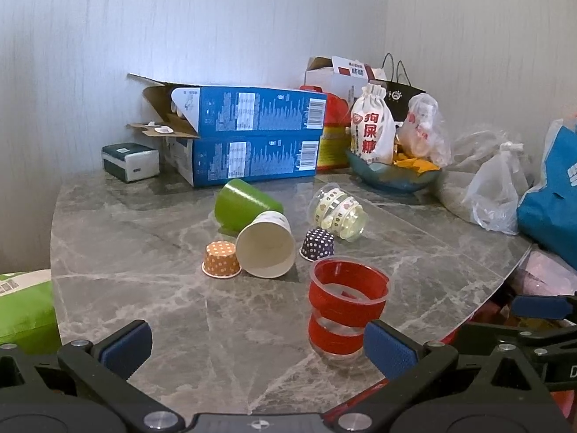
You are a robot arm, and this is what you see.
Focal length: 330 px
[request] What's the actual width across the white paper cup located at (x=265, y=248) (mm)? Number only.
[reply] 69
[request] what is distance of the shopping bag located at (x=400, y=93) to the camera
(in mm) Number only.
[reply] 952
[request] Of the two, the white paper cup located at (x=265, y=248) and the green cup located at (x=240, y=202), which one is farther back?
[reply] green cup
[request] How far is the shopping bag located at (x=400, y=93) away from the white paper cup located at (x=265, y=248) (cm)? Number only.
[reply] 91.2
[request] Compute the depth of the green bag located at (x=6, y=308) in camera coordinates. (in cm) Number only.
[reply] 38.3
